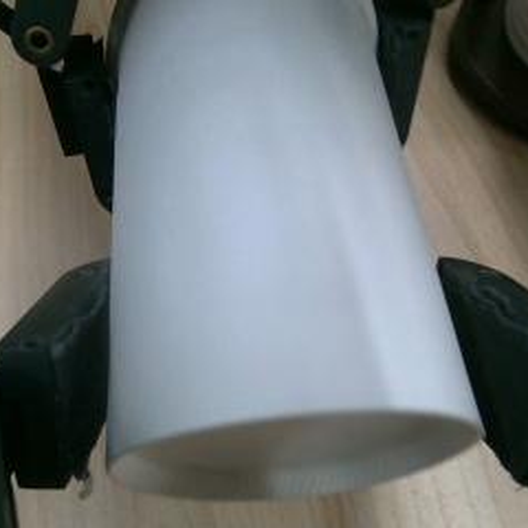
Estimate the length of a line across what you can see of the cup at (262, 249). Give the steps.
Physical size ≈ 4.8 cm
Opposite edges: (113, 249), (430, 249)
Size in the image = 430 − 113 = 317 px
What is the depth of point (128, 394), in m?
0.06
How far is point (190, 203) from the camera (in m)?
0.07
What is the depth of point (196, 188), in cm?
6.7
